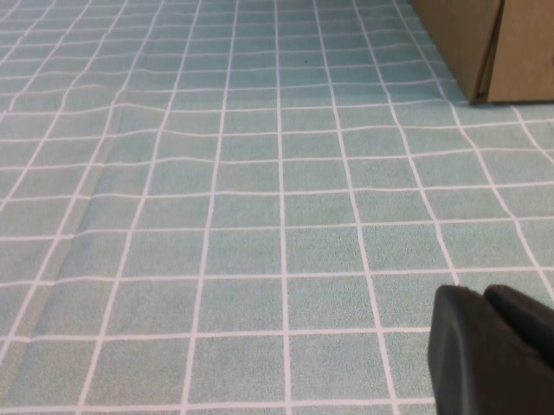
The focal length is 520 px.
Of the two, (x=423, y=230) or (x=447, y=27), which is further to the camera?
(x=447, y=27)

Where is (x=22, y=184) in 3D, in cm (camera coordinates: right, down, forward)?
(-15.9, -1.9, 33.9)

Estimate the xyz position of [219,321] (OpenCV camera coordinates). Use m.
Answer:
(-0.025, 0.051, 0.251)

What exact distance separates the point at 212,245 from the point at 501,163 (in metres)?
0.194

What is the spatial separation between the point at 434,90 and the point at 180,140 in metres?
0.205

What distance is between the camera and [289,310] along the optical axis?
0.836ft

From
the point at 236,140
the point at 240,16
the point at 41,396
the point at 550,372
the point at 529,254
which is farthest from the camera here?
the point at 240,16

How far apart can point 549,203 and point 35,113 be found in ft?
1.200

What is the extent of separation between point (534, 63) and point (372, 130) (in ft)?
0.394

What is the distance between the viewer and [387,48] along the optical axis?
480 mm

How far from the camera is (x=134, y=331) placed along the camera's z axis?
24.9 cm

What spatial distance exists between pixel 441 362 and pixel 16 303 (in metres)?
0.226

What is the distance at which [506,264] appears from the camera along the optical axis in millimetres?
274

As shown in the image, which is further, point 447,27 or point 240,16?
point 240,16

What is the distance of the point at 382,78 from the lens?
0.437 meters

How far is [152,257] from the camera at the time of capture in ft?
0.937

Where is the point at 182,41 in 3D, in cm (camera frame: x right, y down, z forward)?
(-8.6, -16.6, 50.6)

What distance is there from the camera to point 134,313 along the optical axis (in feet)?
0.843

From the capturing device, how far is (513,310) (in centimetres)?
10.1

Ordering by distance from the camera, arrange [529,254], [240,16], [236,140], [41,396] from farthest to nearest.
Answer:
[240,16] → [236,140] → [529,254] → [41,396]

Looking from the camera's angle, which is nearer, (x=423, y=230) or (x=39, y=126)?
(x=423, y=230)

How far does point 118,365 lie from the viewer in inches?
9.25

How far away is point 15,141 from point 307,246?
9.21 inches
